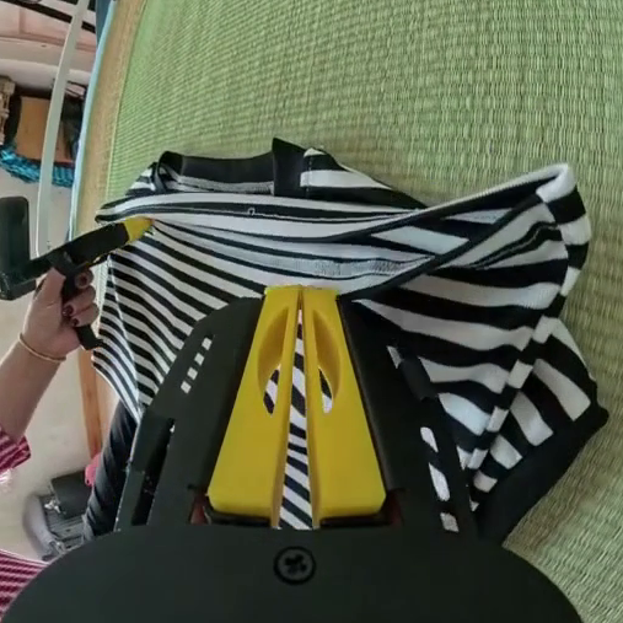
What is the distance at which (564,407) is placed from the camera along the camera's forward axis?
12.4 cm

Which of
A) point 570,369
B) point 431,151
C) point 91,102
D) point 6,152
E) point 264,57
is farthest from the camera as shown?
point 6,152

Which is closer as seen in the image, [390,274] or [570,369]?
[570,369]

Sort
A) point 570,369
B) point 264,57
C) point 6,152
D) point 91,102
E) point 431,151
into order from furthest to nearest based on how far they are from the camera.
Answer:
point 6,152, point 91,102, point 264,57, point 431,151, point 570,369

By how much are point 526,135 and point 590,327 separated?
0.093 meters

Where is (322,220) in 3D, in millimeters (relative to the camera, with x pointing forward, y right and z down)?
(198, 7, -54)

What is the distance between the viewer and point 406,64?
168 mm

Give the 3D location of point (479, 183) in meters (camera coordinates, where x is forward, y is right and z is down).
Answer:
(0.152, 0.084, -0.063)

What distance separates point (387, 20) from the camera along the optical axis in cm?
16.9

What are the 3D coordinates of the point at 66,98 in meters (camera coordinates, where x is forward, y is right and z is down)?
(1.624, -1.592, -1.385)

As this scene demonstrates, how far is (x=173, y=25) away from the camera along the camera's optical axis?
36.5cm

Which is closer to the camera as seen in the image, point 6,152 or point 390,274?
point 390,274

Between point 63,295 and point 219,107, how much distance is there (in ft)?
0.877

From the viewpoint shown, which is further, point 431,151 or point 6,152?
point 6,152

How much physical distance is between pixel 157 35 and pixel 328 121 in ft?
1.466

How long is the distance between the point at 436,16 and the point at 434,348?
0.191m

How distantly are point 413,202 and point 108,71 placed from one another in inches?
33.38

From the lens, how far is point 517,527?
142 mm

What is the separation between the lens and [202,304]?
30.1cm

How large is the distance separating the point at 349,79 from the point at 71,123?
97.64 inches

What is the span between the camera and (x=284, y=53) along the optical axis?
231 mm

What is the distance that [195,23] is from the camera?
1.058ft

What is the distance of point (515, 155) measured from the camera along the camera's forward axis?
138mm
